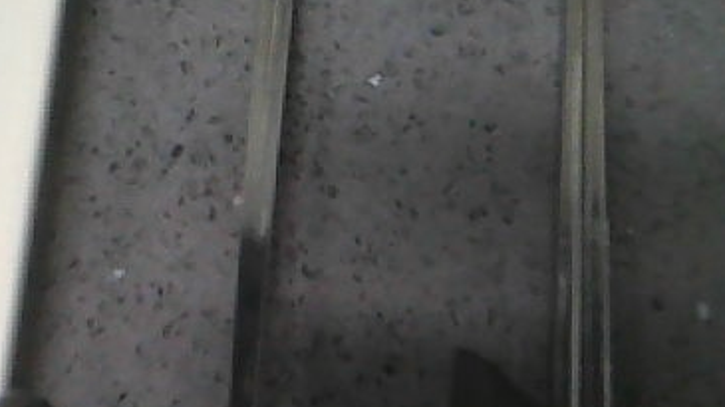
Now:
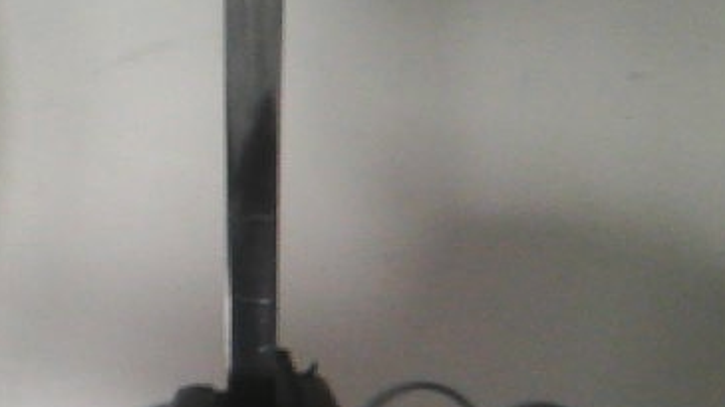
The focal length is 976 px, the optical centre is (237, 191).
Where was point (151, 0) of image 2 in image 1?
out of view
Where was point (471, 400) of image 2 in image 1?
out of view
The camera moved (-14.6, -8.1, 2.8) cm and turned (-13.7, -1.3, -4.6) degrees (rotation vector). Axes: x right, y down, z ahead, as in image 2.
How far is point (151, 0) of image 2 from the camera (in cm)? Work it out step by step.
In image 1: out of view, so can't triangulate
Depth by eye ~ 18.9 cm
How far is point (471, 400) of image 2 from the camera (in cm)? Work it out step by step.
In image 1: out of view, so can't triangulate
Depth by eye ~ 18.5 cm
